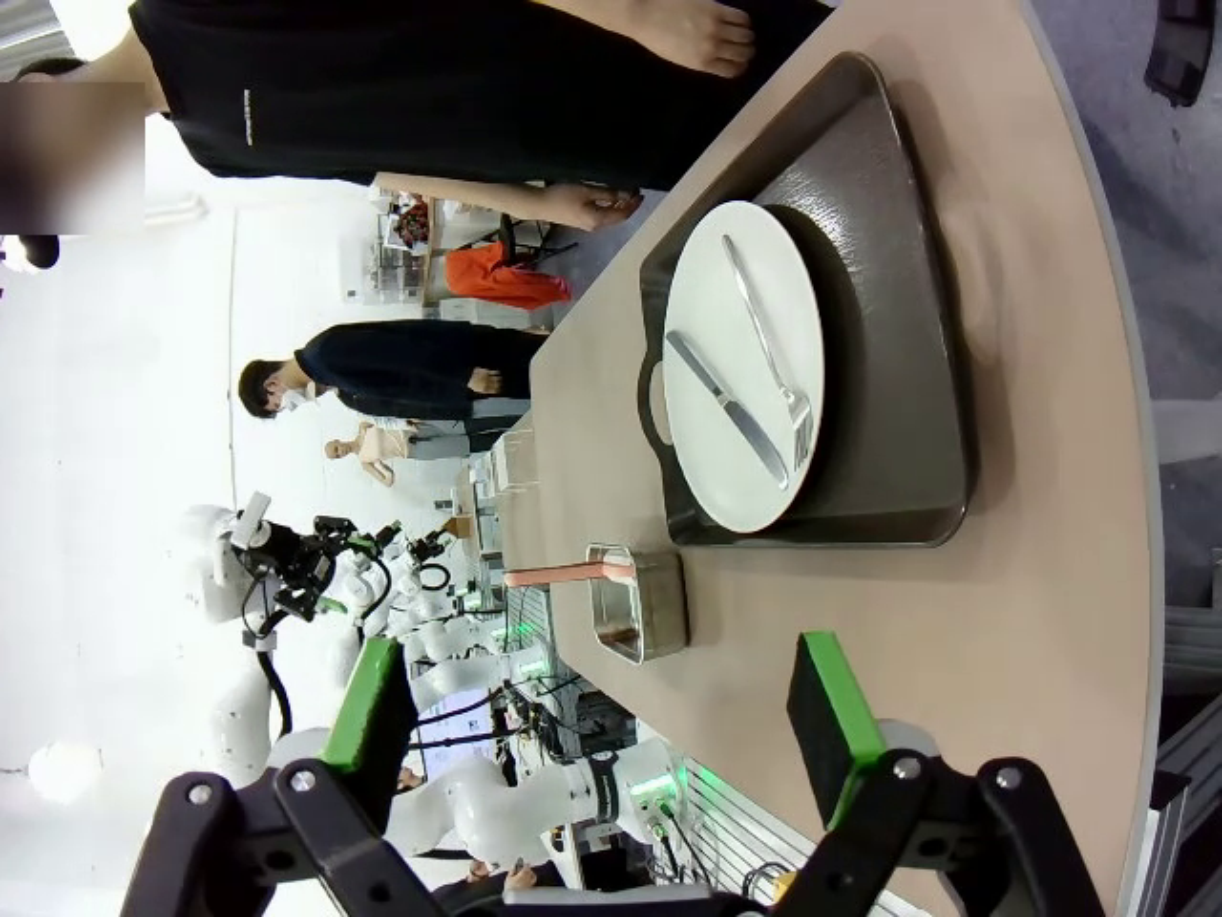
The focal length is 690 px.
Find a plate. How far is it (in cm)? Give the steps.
Position in the image: (728, 476)
Endpoints: (743, 201), (743, 532)
Span in pixels = 532 - 201 = 331 px
Actual span ≈ 25.6 cm
Depth = focal length × actual span / span in pixels = 690 × 25.6 / 331 = 53.4 cm
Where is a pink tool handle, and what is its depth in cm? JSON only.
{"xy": [575, 572], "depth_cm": 75.2}
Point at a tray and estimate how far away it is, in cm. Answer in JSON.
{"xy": [829, 167], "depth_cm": 41.9}
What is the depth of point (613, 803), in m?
1.12
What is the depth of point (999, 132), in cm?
28.4
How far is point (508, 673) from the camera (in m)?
2.25
